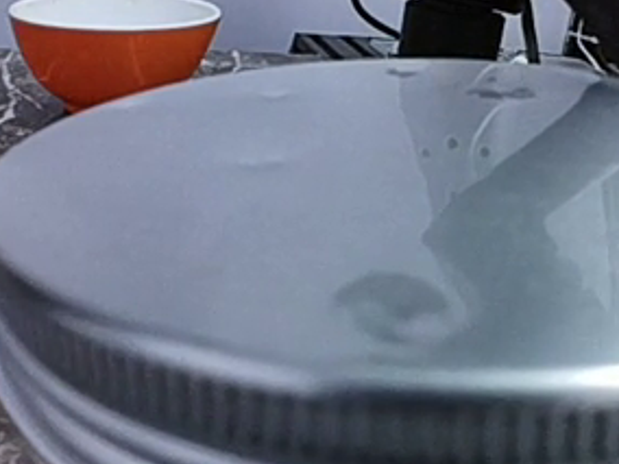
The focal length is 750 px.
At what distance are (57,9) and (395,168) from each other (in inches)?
15.68

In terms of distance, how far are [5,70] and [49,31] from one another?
0.138m

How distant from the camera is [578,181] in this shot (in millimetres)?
58

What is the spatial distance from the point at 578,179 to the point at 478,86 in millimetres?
28

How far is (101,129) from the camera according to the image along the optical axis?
0.241ft

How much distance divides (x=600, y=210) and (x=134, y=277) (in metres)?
0.034

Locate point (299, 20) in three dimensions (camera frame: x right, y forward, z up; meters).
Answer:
(-0.011, 0.637, 0.184)

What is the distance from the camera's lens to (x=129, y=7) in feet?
1.406

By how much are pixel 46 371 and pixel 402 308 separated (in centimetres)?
2.3

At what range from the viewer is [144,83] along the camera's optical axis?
37.1cm

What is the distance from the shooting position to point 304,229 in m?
0.052

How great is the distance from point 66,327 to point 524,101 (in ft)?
0.180

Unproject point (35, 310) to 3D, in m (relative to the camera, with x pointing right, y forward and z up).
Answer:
(-0.018, 0.046, -0.005)

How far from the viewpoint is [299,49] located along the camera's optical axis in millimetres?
622

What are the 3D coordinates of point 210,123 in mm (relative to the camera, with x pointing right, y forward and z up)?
(-10, 75, 11)

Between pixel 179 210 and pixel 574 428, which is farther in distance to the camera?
pixel 179 210

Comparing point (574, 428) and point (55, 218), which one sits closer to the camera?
point (574, 428)

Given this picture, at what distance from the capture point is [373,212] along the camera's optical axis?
0.179 ft

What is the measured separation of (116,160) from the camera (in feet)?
0.217

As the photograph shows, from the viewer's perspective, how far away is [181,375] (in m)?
0.040
